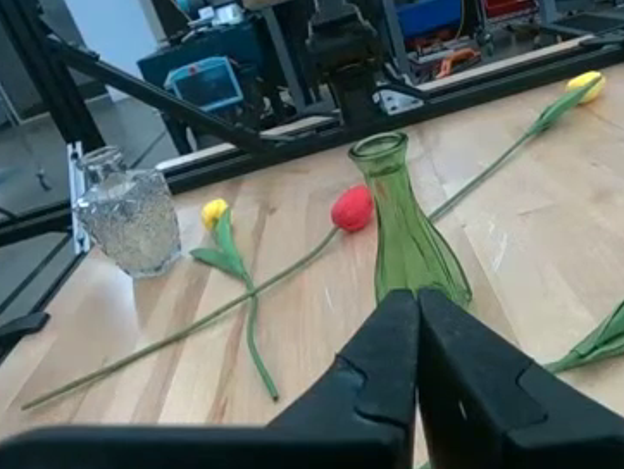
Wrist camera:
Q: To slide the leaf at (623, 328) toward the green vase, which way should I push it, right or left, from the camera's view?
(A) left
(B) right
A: (A)
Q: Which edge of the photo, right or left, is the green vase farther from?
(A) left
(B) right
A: (A)
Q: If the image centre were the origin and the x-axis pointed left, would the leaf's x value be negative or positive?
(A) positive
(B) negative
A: (B)
